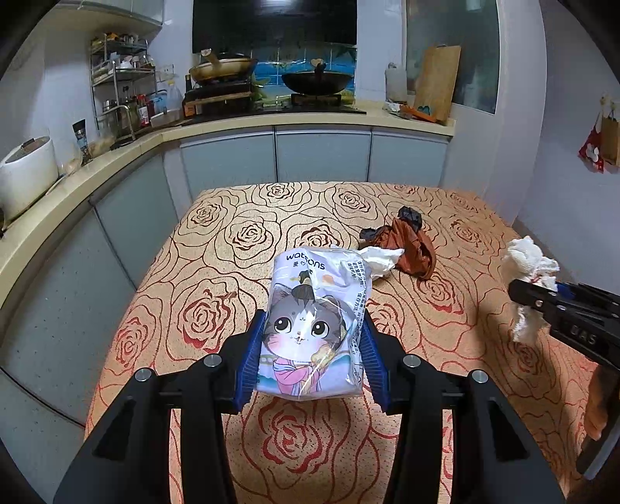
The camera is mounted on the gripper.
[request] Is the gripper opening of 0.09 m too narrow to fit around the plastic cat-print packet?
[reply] no
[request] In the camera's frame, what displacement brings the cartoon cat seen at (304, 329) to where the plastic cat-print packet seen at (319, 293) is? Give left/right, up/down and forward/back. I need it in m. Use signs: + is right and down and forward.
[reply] [0.007, -0.014, 0.008]
